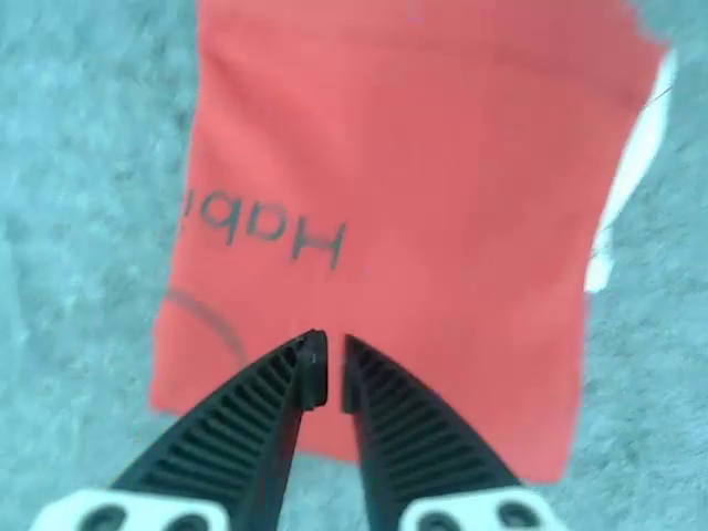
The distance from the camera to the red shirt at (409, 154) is 7 inches.
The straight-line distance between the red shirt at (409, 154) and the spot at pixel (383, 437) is 4 inches.
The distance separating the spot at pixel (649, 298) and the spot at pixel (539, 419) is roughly 5 inches.
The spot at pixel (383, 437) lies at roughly 4 inches from the camera.
